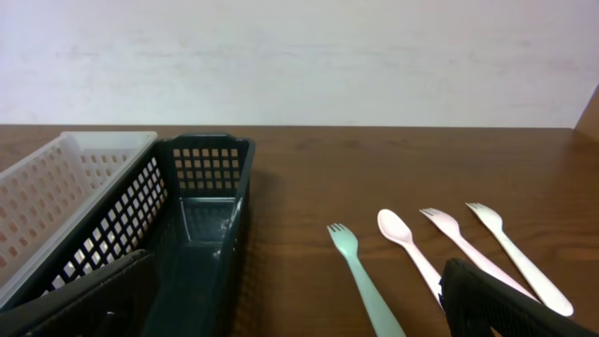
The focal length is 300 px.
### Is the target, the black basket at pixel (171, 211), left or right of where the fingers are?
left

### How far is the white plastic utensil at pixel (546, 289) displaced sideways from the gripper fingers? Answer in metres. Number only. Count right as positive.
0.23

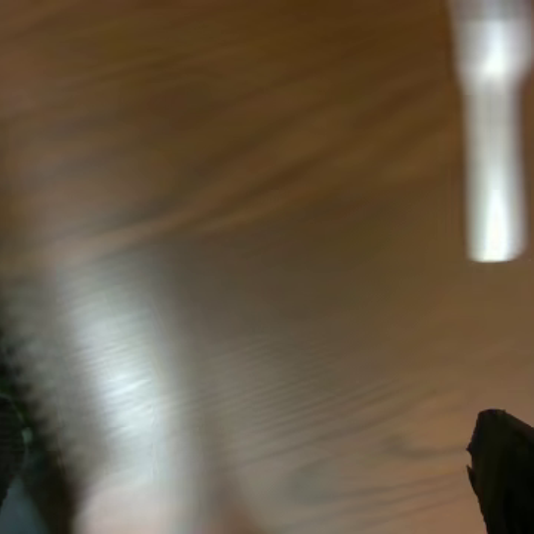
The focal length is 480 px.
### Is the target, the white plastic utensil at pixel (494, 27), left or right of where the fingers are?
right

